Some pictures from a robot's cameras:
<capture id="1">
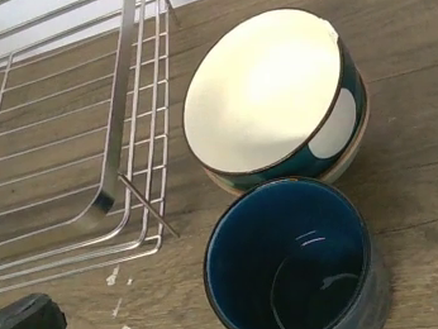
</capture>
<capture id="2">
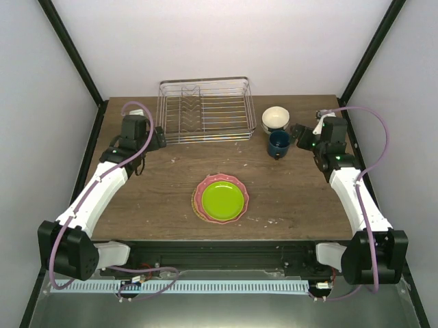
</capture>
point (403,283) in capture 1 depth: 29.6 cm
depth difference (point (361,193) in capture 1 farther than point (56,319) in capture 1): 23.8 cm
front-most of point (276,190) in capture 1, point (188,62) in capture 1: Point (276,190) in capture 1
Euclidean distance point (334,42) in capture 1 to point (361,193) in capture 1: 11.4 cm
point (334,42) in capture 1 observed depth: 27.5 cm
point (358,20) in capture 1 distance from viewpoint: 41.1 cm
